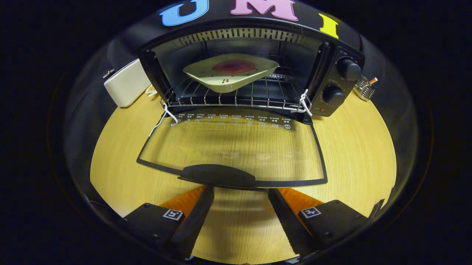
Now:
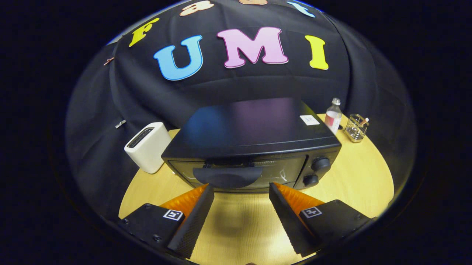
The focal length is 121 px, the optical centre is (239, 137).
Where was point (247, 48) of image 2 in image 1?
out of view
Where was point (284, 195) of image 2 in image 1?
on the gripper
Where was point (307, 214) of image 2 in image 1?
on the gripper
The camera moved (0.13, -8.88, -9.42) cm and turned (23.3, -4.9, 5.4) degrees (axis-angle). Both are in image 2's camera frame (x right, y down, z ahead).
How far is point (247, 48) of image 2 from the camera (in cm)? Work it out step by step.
Match in image 1: out of view, so can't triangulate
Depth by eye ≈ 50.6 cm
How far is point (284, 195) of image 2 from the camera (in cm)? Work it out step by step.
Match in image 1: it moves with the camera, so can't triangulate
Depth by eye ≈ 10.9 cm
